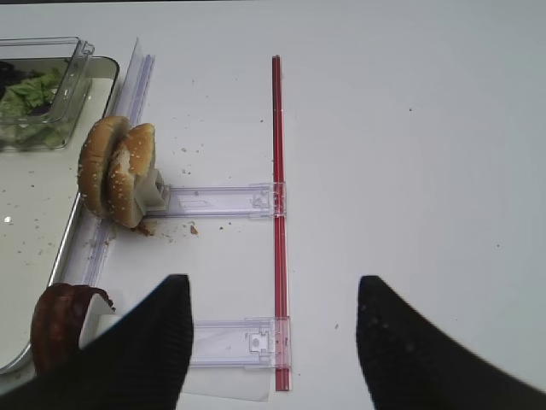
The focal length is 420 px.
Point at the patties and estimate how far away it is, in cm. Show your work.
Location: (60, 320)
Endpoints: (35, 309), (79, 337)
Span in the image = √((79 − 35)² + (337 − 309)²) = 52 px
Actual span ≈ 3.5 cm
Distance = focal length × actual span / span in the image = 420 × 3.5 / 52 = 28.3 cm
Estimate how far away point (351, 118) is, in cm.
47.2
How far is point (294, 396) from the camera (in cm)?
30.5
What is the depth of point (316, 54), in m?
0.541
